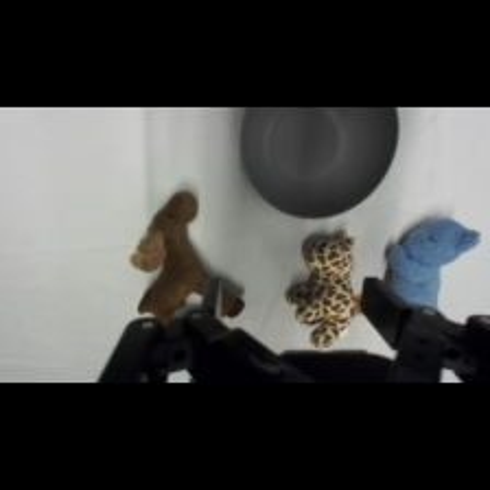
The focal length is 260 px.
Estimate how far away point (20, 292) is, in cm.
42.1
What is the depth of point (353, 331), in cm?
44.0
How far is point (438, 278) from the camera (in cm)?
36.7
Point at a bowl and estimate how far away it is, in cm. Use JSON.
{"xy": [320, 158], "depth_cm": 35.6}
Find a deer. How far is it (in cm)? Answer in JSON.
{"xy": [173, 263], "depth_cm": 35.6}
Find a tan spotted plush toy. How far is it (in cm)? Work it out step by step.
Position in the image: (322, 287)
Opposite edges: (285, 293), (350, 287)
Apparent size = sqrt((350 - 285)^2 + (293 - 287)^2) = 65 px
Actual size ≈ 9.7 cm
Distance from the camera = focal length * actual size / apparent size = 260 * 9.7 / 65 = 38.8 cm
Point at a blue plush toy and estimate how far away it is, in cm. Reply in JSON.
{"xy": [429, 263], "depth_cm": 35.3}
